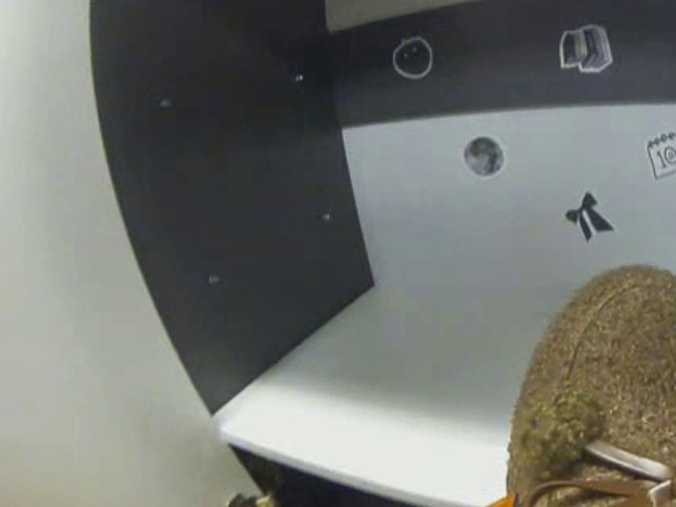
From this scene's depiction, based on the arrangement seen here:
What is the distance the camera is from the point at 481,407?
0.335m

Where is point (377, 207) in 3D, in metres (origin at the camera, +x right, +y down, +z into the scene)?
(0.043, -0.058, 0.570)

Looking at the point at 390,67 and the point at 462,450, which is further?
the point at 390,67

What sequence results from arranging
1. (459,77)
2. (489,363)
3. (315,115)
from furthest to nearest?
(315,115), (459,77), (489,363)

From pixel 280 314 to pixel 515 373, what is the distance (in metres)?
0.235

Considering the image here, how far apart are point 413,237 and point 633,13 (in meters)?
0.345

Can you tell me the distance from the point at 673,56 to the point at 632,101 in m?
0.058

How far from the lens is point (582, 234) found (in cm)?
43.1

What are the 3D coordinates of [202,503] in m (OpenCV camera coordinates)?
(-0.138, 0.229, 0.384)

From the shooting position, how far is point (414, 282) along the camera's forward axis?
585 millimetres

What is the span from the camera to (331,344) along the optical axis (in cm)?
49.3

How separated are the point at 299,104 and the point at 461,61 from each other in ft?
0.549

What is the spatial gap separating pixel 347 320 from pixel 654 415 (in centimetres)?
44.3

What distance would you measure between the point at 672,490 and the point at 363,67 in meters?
0.507

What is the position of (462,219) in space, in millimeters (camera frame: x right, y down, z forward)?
(126, -39, 509)

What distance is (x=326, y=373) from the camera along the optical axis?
443 mm

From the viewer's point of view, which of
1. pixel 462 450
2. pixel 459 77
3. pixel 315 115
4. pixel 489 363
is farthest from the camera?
pixel 315 115

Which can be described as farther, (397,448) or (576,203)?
(576,203)

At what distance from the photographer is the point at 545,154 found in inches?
16.66

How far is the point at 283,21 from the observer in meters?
0.467

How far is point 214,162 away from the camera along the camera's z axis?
0.425 m

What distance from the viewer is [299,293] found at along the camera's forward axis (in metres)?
0.515

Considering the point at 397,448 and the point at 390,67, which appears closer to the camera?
the point at 397,448
